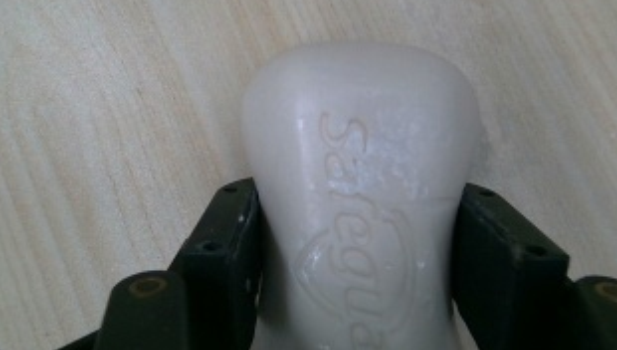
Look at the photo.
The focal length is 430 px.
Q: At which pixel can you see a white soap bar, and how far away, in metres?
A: (x=359, y=217), 0.072 m
